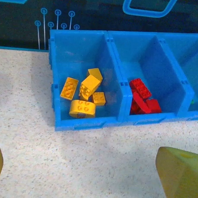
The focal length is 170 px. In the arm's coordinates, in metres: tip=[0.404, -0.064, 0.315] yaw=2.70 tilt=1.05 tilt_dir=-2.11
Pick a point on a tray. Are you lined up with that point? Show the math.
Tray: at (87, 122)
Going straight down, the gripper lands at: (54, 188)
Offset right in the picture ≈ 0.058 m
Offset up in the picture ≈ 0.126 m
Picture right, in the arm's axes = (cos(yaw), sin(yaw)) = (cos(2.70), sin(2.70)) = (-0.904, 0.427)
Picture up, in the arm's axes = (-sin(yaw), cos(yaw)) = (-0.427, -0.904)
Move = offset right · picture right + offset up · picture up = 0.058 · (-0.904, 0.427) + 0.126 · (-0.427, -0.904) = (-0.106, -0.089) m
Target = tip + move = (0.404, -0.064) + (-0.106, -0.089) = (0.298, -0.153) m
Distance to move = √((-0.106)² + (-0.089)²) = 0.138 m
Lined up (within 0.02 m)? 0.138 ≥ 0.02, so no
